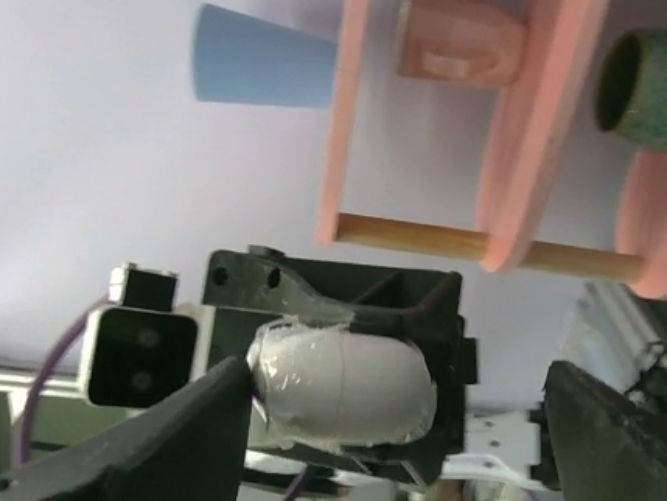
**distance camera the spot at column 456, row 137
Answer in a sentence.**
The camera sees the spot at column 456, row 137 at a depth of 686 mm.

**depth from camera for the spot at column 474, row 232
Answer in a sentence.**
In this image, the depth of the spot at column 474, row 232 is roughly 597 mm.

**How far is the spot at column 322, row 425 away from the spot at column 108, row 204? Answer in a sentence.**
The real-world distance between the spot at column 322, row 425 and the spot at column 108, row 204 is approximately 684 mm.

**Camera distance of the spot at column 322, row 425? Answer in a sentence.**
The camera sees the spot at column 322, row 425 at a depth of 130 mm.

**the spot at column 635, row 492 vs the spot at column 625, row 7, which is further away
Answer in a sentence.**
Of the spot at column 635, row 492 and the spot at column 625, row 7, the one with the larger depth is the spot at column 625, row 7.

